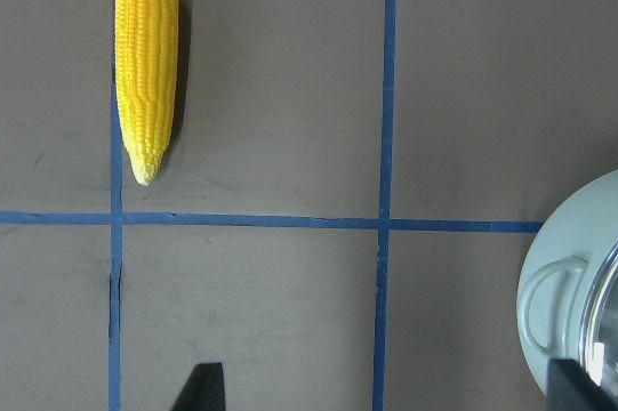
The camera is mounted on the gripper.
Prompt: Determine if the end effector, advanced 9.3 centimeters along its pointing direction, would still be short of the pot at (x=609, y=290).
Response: Yes.

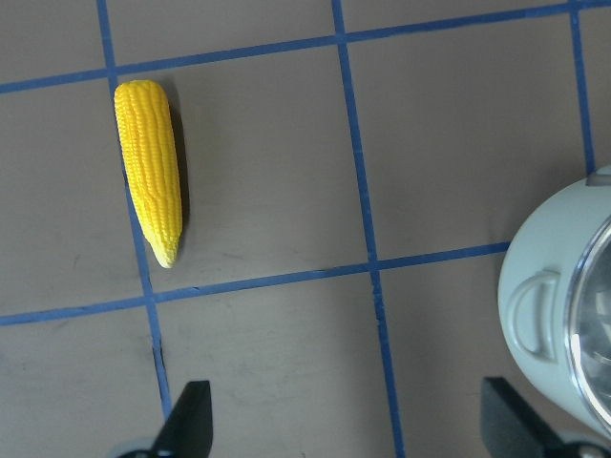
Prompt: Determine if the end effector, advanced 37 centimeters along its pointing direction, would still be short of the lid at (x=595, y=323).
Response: No.

